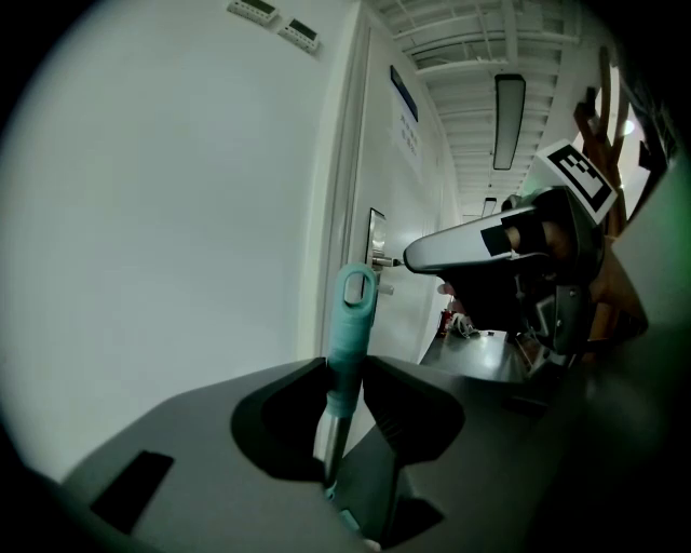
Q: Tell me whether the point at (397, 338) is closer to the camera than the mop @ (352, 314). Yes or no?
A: No.
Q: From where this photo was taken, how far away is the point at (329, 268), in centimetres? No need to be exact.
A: 28 centimetres.
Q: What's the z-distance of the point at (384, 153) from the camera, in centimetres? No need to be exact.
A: 40 centimetres.
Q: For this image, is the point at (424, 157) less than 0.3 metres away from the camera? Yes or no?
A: No.
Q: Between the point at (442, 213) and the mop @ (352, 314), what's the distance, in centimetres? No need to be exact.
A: 140 centimetres.
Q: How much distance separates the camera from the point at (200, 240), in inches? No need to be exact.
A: 6 inches.
